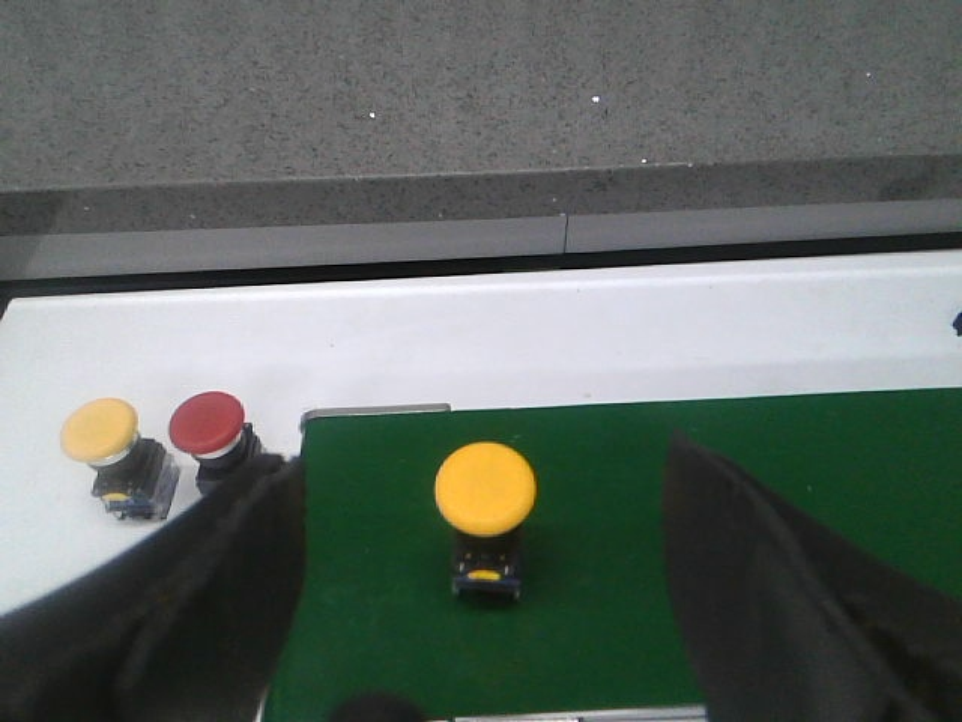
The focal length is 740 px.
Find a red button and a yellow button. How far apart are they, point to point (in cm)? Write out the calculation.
Red button: at (208, 420), depth ≈ 38.5 cm
Yellow button: at (486, 489), depth ≈ 29.0 cm
Gap across the image ≈ 14.5 cm
Depth gap = 38.5 − 29.0 = 9.5 cm
Straight-line distance = √(gap across the image² + depth gap²) = √(14.5² + 9.5²) = 17.3 cm
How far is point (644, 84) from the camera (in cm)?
54.3
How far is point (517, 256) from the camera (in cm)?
55.8
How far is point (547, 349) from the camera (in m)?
0.506
